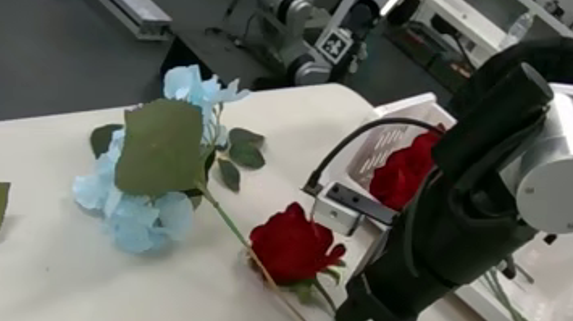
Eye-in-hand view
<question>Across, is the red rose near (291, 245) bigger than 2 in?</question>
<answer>Yes.</answer>
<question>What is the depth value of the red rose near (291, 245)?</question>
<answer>It's 579 mm away.</answer>
